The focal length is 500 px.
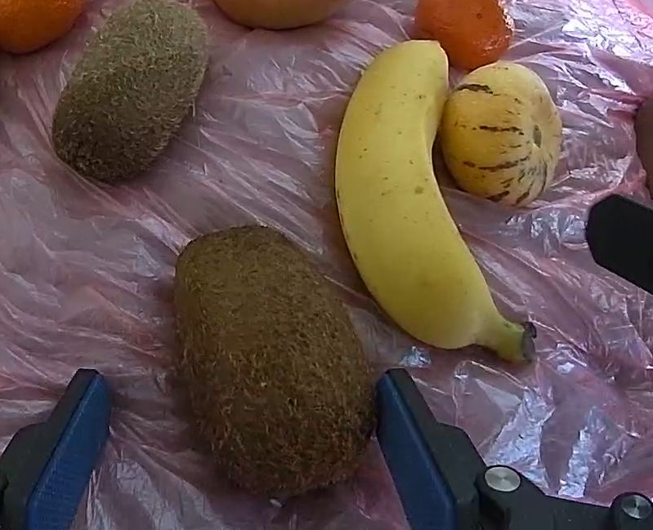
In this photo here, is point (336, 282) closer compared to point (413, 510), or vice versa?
point (413, 510)

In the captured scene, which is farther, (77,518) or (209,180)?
(209,180)

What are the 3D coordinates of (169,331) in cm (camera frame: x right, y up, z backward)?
(-3.9, -1.7, -12.0)

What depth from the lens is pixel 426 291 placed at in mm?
133

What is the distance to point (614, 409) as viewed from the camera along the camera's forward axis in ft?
0.479

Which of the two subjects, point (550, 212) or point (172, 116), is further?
point (550, 212)

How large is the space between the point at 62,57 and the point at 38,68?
0.39 inches

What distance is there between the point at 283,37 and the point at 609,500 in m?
0.204

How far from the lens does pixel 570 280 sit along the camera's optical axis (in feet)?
0.547

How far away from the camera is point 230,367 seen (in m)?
0.103

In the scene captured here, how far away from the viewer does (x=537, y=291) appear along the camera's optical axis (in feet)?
0.525

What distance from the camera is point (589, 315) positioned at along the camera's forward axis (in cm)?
16.1

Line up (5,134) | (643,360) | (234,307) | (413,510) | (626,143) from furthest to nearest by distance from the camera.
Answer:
1. (626,143)
2. (643,360)
3. (5,134)
4. (234,307)
5. (413,510)

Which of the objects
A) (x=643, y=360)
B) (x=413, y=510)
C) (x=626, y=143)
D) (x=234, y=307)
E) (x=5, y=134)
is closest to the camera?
(x=413, y=510)

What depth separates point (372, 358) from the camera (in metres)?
0.135

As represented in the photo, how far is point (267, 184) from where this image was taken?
5.95 inches

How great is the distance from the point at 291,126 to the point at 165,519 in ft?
0.411

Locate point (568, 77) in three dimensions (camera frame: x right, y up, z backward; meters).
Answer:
(0.129, 0.093, -0.226)

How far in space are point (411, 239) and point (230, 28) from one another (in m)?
0.113

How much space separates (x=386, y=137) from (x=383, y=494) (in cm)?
10.0

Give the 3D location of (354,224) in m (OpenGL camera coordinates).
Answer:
(0.008, 0.011, -0.142)

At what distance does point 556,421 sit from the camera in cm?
13.8

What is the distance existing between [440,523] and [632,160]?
23.7cm
